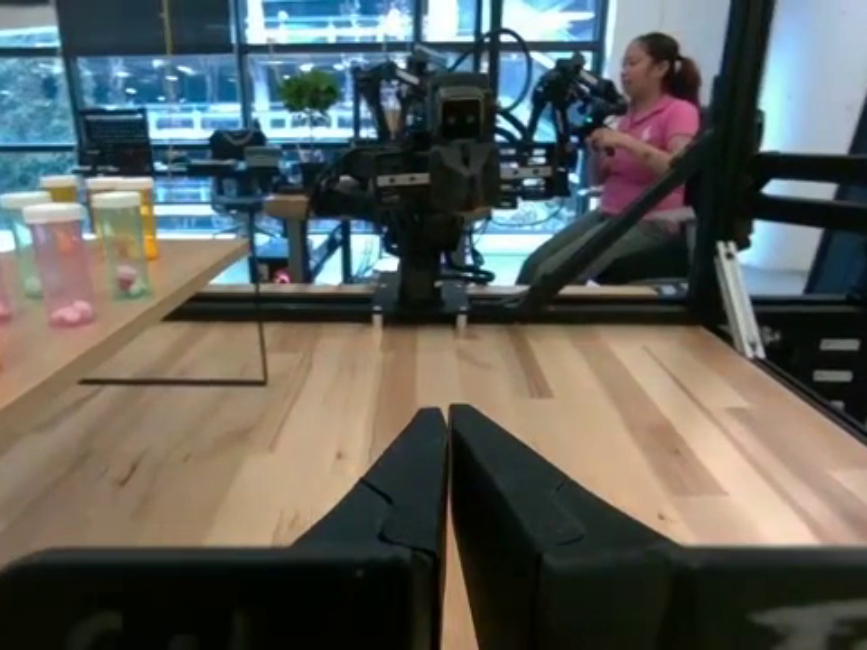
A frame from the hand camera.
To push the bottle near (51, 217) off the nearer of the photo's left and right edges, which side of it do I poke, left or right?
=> right
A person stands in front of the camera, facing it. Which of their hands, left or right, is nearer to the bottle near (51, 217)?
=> right
